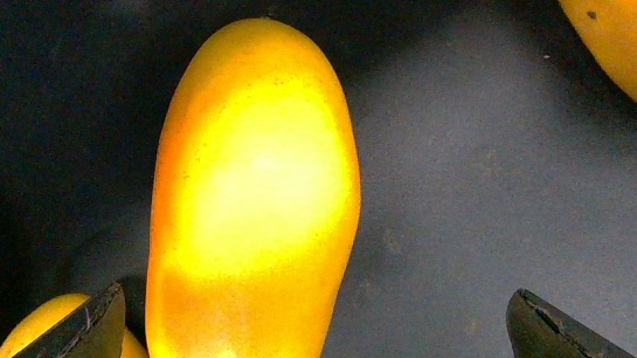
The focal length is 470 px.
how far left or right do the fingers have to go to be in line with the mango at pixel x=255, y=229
left: 1.3 cm
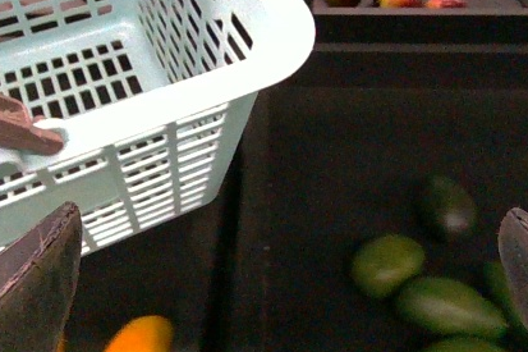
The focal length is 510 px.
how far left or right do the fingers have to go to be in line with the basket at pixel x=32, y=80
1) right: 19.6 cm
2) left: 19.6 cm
2
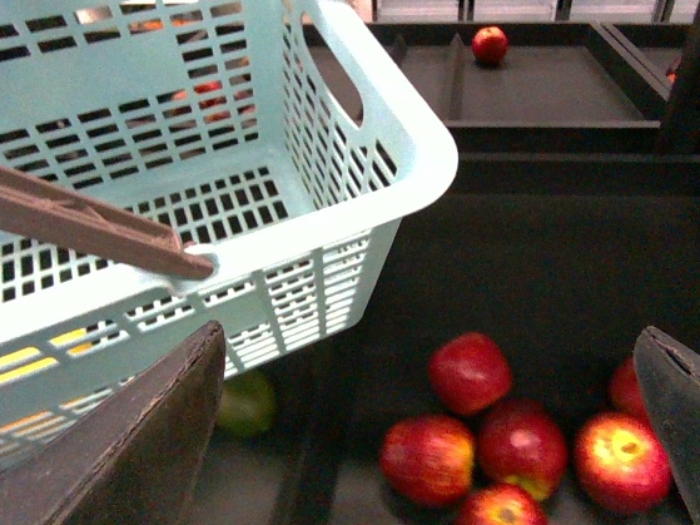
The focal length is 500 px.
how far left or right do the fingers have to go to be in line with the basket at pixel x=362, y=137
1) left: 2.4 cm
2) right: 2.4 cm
1
